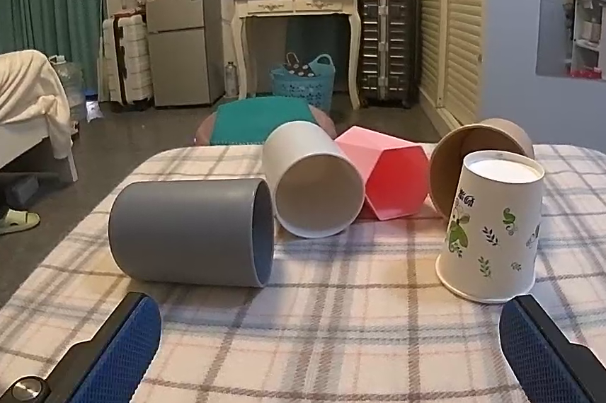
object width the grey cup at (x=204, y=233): 65 millimetres
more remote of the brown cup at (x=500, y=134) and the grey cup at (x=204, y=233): the brown cup
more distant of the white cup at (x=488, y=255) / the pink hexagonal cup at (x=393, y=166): the pink hexagonal cup
